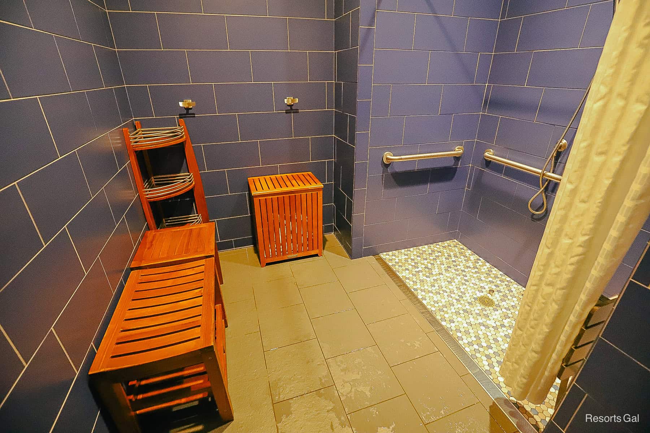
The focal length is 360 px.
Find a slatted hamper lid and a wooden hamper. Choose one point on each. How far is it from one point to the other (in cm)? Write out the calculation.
Slatted hamper lid: at (284, 184), depth: about 238.1 cm
Wooden hamper: at (287, 215), depth: about 237.2 cm
Difference across the image: about 21.1 cm
Depth difference = 238.1 - 237.2 = 0.9 cm
Total distance = sqrt(difference across the image^2 + depth difference^2) = sqrt(21.1^2 + 0.9^2) = 21.1 cm
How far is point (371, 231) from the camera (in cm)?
251.8
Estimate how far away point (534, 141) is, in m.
2.035
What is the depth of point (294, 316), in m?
2.048
